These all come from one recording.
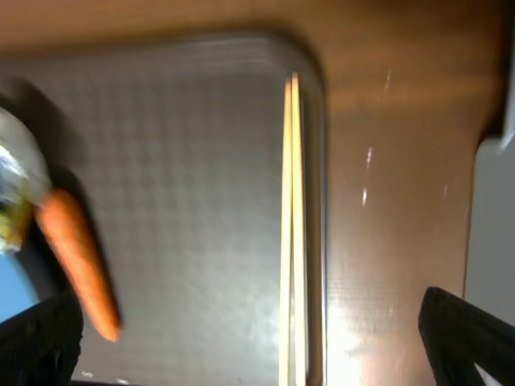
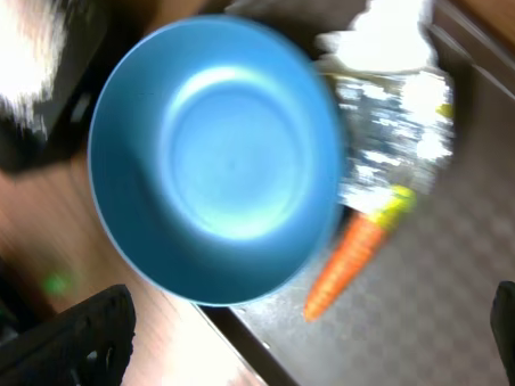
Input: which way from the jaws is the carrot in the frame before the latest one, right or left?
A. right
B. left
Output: B.
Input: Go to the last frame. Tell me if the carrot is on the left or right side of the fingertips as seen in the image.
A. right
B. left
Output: A.
